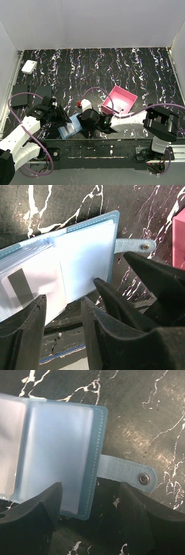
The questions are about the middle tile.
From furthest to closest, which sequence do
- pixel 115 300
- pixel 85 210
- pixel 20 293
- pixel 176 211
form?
pixel 176 211
pixel 115 300
pixel 85 210
pixel 20 293

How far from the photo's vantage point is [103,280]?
0.658 feet

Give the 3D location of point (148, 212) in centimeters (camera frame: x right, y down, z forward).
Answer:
(6.8, -8.0, 22.0)

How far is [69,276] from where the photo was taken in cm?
17.5

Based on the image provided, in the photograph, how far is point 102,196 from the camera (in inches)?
6.30

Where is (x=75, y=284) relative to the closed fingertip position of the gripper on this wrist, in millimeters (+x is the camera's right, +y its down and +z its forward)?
(7, -11, 43)

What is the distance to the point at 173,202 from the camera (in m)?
0.242

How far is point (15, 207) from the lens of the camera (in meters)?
0.114

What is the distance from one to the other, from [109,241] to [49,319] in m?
0.107

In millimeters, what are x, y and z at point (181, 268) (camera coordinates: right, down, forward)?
(173, -18, 357)

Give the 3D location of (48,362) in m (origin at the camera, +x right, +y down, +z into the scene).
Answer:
(-0.079, 0.153, 0.289)

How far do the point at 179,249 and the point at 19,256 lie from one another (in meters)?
0.281

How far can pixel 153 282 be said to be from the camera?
225 millimetres

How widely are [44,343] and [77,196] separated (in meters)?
0.215

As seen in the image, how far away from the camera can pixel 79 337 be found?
315 millimetres

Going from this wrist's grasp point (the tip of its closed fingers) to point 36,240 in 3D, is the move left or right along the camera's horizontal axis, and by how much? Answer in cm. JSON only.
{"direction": "left", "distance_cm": 2.1}

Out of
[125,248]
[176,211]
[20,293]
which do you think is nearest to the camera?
[20,293]

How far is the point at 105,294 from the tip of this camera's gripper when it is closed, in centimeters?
6.5

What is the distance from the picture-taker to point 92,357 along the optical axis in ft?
0.288

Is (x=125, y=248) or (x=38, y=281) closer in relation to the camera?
(x=38, y=281)

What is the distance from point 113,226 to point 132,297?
0.702 ft

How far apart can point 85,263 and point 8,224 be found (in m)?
0.083

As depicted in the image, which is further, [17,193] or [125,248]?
[125,248]

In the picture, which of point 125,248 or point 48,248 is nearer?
point 48,248

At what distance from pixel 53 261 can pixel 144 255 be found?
0.175 m

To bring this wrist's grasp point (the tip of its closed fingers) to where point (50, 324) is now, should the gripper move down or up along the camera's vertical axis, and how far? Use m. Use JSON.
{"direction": "down", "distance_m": 0.048}

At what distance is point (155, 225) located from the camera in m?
0.247
